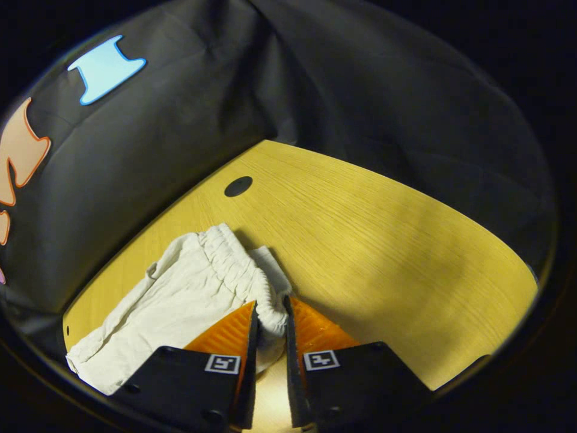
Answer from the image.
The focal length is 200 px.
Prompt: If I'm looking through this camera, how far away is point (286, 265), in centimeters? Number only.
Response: 18.4

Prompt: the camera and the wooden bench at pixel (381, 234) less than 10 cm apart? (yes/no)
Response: No

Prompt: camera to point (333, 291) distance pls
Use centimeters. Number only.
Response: 14.9

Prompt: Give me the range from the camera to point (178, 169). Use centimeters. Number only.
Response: 36.5

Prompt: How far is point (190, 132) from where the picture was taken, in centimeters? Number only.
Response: 33.6

